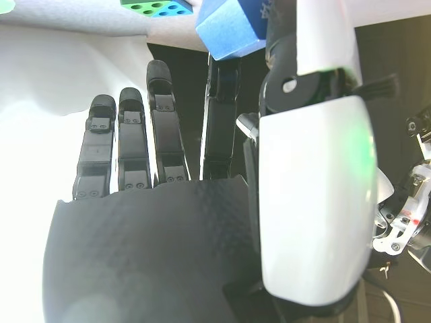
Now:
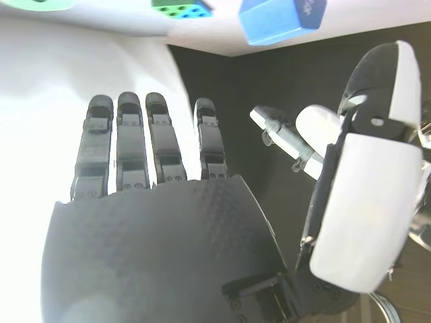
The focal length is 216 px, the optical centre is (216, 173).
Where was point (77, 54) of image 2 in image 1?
[43, 60]
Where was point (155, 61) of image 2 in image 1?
[134, 63]
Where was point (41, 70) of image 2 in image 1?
out of view
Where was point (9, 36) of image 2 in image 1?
out of view
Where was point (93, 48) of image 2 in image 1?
[63, 51]
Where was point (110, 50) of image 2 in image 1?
[82, 52]
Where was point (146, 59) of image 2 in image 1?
[124, 61]
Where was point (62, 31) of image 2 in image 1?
[24, 35]
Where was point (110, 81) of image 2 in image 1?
[83, 88]
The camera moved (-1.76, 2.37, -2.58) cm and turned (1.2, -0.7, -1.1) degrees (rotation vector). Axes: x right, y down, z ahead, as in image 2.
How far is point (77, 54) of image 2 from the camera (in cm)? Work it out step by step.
In image 1: (43, 60)
Lens distortion: too large to triangulate
Depth by eye ≈ 28.6 cm
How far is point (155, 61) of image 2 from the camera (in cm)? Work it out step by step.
In image 1: (134, 63)
Lens distortion: small
With the camera's turn undone = (134, 63) rotated by (-1.2, 0.7, 1.1) degrees = (140, 68)
Parallax in x = 140 - 155 = -15 px
Pixels from centre = 140 - 216 = -76 px
Depth = (focal length * move right - pixels from centre * move ahead) / parallax = (216 * (-1.76) - (-76) * (-2.58)) / (-15) = (-380.16 - 196.08) / (-15) = -576.24 / (-15) = 38.4 cm
